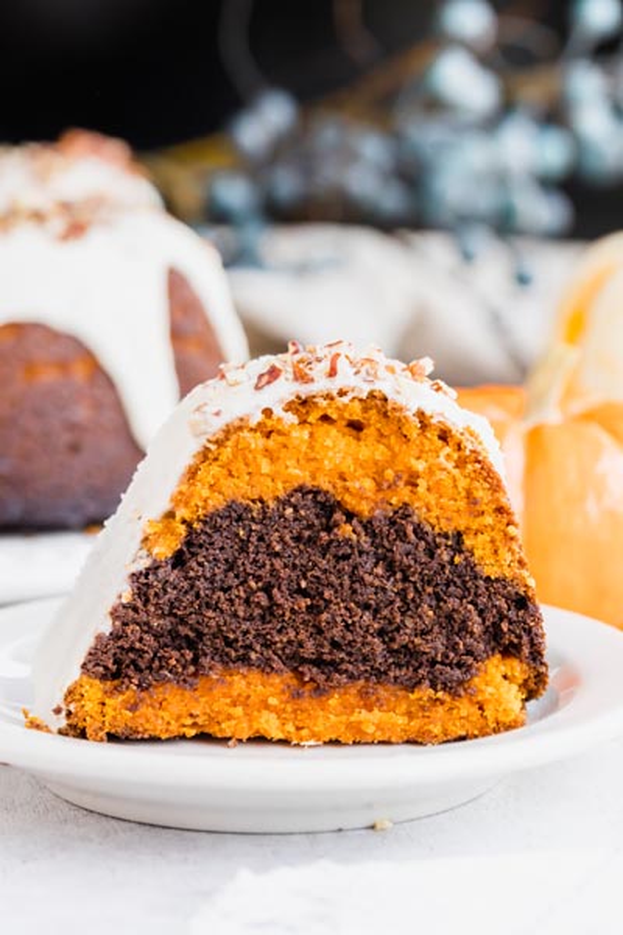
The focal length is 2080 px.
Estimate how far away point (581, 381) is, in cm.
59.7
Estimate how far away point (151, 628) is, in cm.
39.5
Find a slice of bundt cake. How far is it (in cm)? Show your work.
Location: (302, 568)
Opposite edges: (45, 642), (513, 516)
Size in the image = √((513 - 45)² + (642 - 516)²) = 485 px
Real size ≈ 9.3 cm
Distance from the camera = focal length × real size / size in the image = 2080 × 9.3 / 485 = 39.9 cm
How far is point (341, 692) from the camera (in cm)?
40.2
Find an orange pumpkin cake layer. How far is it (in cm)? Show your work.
Location: (304, 708)
Opposite edges: (70, 712), (524, 708)
Size in the image = √((524 - 70)² + (712 - 708)²) = 454 px
Real size ≈ 8.7 cm
Distance from the camera = focal length × real size / size in the image = 2080 × 8.7 / 454 = 39.9 cm
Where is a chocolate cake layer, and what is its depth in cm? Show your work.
Location: (316, 602)
Opposite edges: (114, 608), (531, 602)
Size in the image = √((531 - 114)² + (608 - 602)²) = 417 px
Real size ≈ 8.0 cm
Distance from the camera = focal length × real size / size in the image = 2080 × 8.0 / 417 = 39.9 cm
